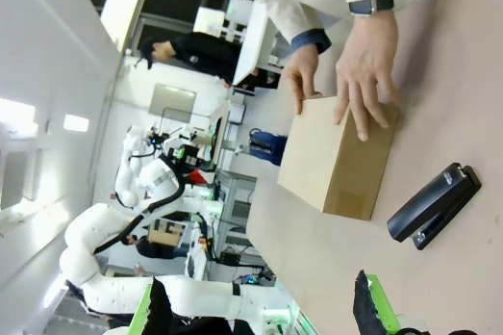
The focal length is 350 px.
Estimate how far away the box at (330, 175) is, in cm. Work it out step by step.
True span ~ 15.5 cm
Endpoints: (321, 211), (347, 110)
Apparent span = sqrt((347 - 321)**2 + (211 - 110)**2) = 104 px
Depth = focal length * true span / apparent span = 350 * 15.5 / 104 = 52.2 cm
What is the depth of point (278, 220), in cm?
94.5
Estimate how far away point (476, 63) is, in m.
0.350
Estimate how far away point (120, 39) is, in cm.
569.4
